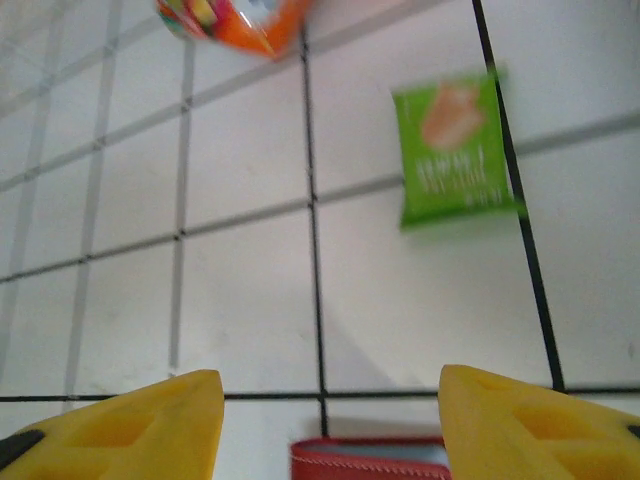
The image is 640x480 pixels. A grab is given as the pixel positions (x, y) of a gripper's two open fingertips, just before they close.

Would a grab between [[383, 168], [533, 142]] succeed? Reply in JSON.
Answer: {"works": true}

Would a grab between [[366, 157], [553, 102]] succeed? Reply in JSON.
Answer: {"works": true}

